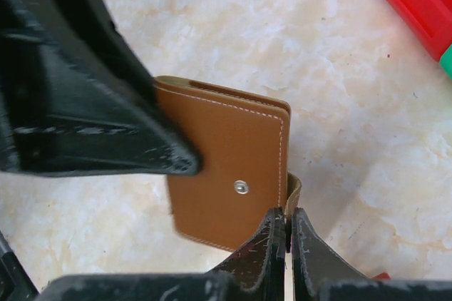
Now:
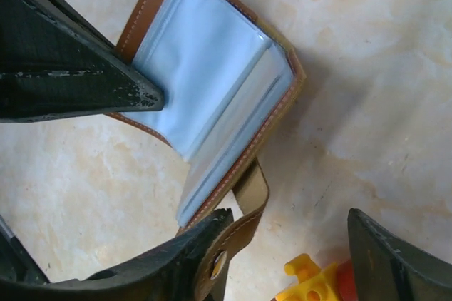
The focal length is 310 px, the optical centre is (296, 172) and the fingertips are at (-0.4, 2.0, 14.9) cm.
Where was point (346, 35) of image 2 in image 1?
[381, 130]
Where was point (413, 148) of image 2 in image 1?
[422, 204]
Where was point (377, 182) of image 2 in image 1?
[396, 224]
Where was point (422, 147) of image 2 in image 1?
[428, 204]
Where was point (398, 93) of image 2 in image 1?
[414, 170]
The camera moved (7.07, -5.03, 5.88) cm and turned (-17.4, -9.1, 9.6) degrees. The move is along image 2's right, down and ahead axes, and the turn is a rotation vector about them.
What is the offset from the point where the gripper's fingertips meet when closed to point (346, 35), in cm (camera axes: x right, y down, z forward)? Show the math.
In image 1: (381, 130)
Lens distortion: small
Corrected for the turn = (381, 130) rotated by (17.4, 9.1, -9.6) degrees = (431, 0)
Shift in x = 431 − 346 = 85 px
Pixels from centre = 431 − 296 = 135 px
Depth = (focal length × move right − pixels from centre × move ahead) ÷ shift = (310 × 7.07 − 135 × 5.88) ÷ 85 = (2191.7 − 793.8) ÷ 85 = 1397.9 ÷ 85 = 16.4 cm
Right of the camera = (x − centre x) × depth ÷ focal length = (346 − 296) × 16.4 ÷ 310 = 2.6 cm
Down from the camera = (y − centre y) × depth ÷ focal length = (35 − 172) × 16.4 ÷ 310 = -7.2 cm
From the fingertips = (right, down, depth) − fingertips = (2.6, -7.2, 16.4) − (-0.4, 2.0, 14.9) = (3.0, -9.2, 1.5) cm
Would the fingertips close on that exact spot? no
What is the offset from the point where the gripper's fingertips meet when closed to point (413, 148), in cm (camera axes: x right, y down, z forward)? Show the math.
In image 1: (422, 204)
Lens distortion: small
Corrected for the turn = (422, 204) rotated by (17.4, 9.1, -9.6) degrees = (484, 79)
Shift in x = 484 − 413 = 71 px
Pixels from centre = 484 − 296 = 188 px
Depth = (focal length × move right − pixels from centre × move ahead) ÷ shift = (310 × 7.07 − 188 × 5.88) ÷ 71 = (2191.7 − 1105.44) ÷ 71 = 1086.26 ÷ 71 = 15.3 cm
Right of the camera = (x − centre x) × depth ÷ focal length = (413 − 296) × 15.3 ÷ 310 = 5.8 cm
Down from the camera = (y − centre y) × depth ÷ focal length = (148 − 172) × 15.3 ÷ 310 = -1.2 cm
From the fingertips = (right, down, depth) − fingertips = (5.8, -1.2, 15.3) − (-0.4, 2.0, 14.9) = (6.2, -3.2, 0.4) cm
Would the fingertips close on that exact spot? no
